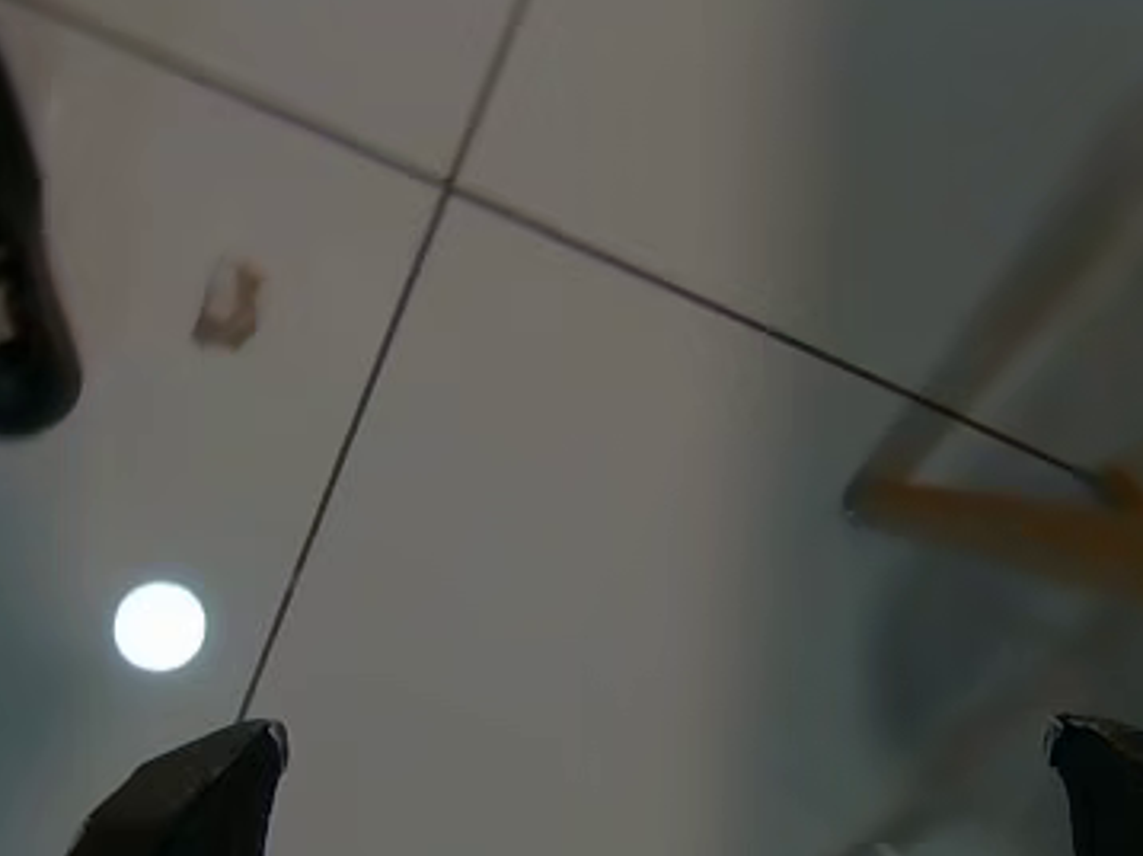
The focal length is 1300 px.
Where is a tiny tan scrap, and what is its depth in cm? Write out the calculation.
Position in the image: (225, 301)
Opposite edges: (219, 346), (246, 260)
Apparent size = √((246 - 219)² + (346 - 260)²) = 90 px
True size ≈ 4.3 cm
Distance from the camera = focal length · true size / apparent size = 1300 · 4.3 / 90 = 62.1 cm
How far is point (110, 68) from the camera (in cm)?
58.4
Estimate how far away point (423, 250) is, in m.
0.643
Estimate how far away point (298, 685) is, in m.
0.708
